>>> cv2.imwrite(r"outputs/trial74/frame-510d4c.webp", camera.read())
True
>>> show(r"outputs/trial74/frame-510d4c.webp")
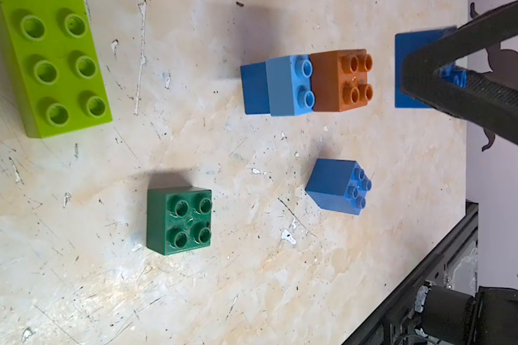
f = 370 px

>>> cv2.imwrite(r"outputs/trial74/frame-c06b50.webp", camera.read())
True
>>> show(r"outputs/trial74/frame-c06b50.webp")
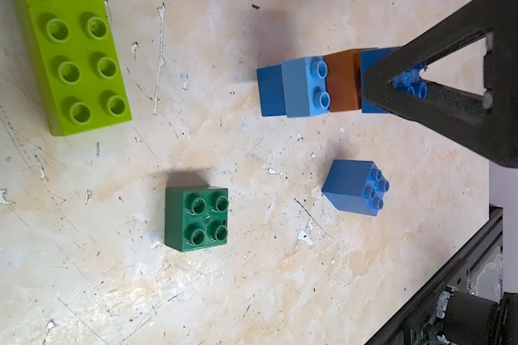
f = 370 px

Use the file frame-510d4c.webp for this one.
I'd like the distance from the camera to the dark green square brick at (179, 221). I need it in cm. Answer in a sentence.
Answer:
From where the picture was taken, the dark green square brick at (179, 221) is about 19.9 centimetres away.
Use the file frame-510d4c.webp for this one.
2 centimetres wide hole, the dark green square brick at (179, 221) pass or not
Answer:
No.
